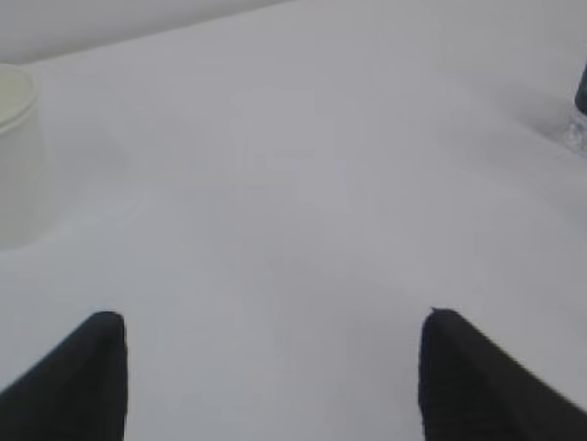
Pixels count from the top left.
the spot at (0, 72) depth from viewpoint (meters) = 0.358
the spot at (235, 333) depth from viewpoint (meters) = 0.324
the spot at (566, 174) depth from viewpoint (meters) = 0.434
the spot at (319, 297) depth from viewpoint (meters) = 0.344
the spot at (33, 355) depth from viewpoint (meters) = 0.312
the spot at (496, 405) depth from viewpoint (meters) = 0.089
